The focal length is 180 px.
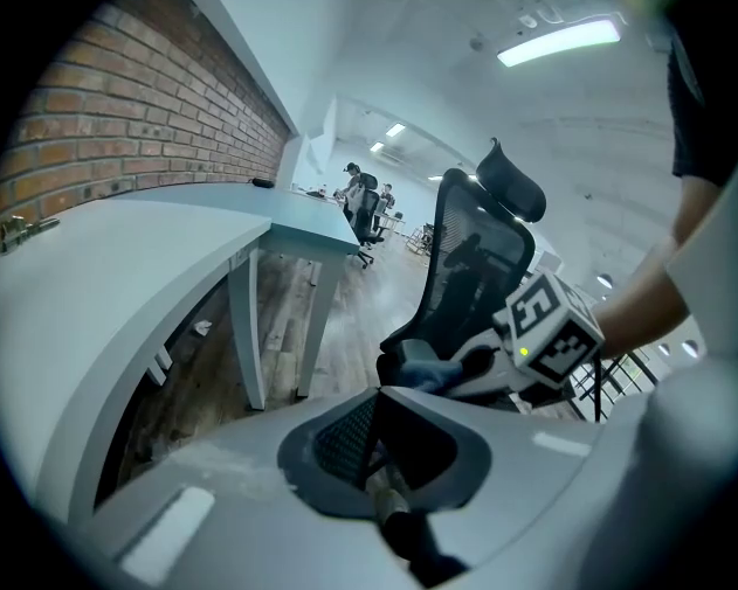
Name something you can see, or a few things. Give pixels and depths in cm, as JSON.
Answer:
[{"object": "black office chair", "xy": [473, 264], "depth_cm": 48.2}]

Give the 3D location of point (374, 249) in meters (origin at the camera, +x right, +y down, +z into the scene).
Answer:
(0.121, -0.951, 3.625)

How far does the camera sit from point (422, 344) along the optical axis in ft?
1.12

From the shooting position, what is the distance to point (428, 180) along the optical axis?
4.45 meters

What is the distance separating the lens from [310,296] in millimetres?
1468

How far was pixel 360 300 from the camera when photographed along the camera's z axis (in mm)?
1700

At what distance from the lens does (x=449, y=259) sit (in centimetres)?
45.9

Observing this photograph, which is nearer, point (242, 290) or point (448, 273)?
point (242, 290)

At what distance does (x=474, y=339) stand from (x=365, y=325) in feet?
3.92

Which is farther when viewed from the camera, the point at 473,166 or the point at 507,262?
the point at 473,166

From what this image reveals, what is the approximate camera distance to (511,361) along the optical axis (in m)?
0.15

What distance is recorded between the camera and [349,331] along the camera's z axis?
1272mm

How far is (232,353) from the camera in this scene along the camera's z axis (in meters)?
0.78

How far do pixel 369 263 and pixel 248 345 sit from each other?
241.4 centimetres

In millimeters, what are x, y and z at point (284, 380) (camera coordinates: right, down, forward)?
(-423, 423, 782)

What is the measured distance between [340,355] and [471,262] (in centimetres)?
88.2

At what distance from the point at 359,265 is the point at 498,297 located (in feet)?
6.83

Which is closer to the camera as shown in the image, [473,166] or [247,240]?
[247,240]
